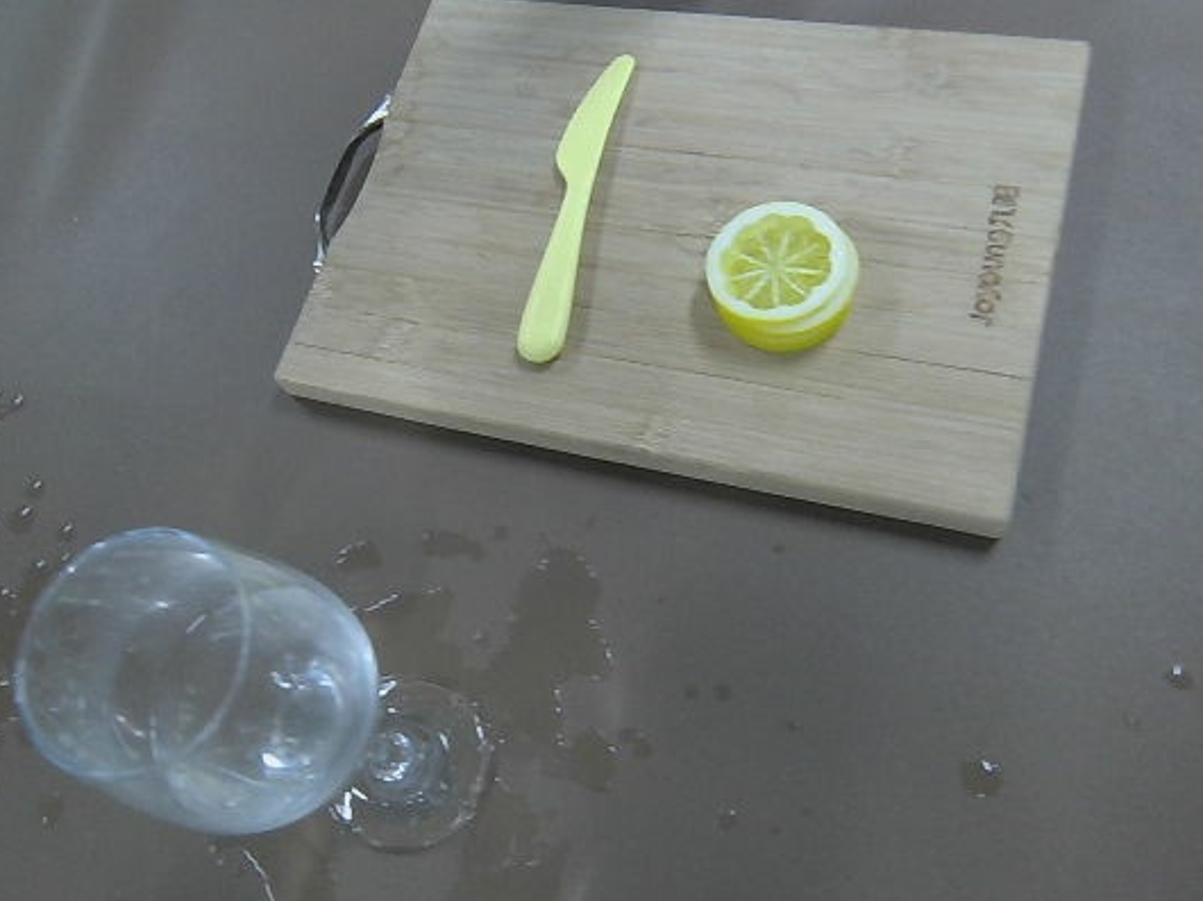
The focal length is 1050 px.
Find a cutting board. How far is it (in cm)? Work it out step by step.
Pixel: (934, 139)
Edges: (374, 159), (1047, 292)
Apparent span = sqrt((1047 - 374)^2 + (292 - 159)^2) = 686 px
Physical span: about 32.2 cm
Depth = focal length * physical span / apparent span = 1050 * 32.2 / 686 = 49.3 cm
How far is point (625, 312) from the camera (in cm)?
46.8
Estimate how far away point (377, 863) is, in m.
0.418
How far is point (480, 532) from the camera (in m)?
0.462
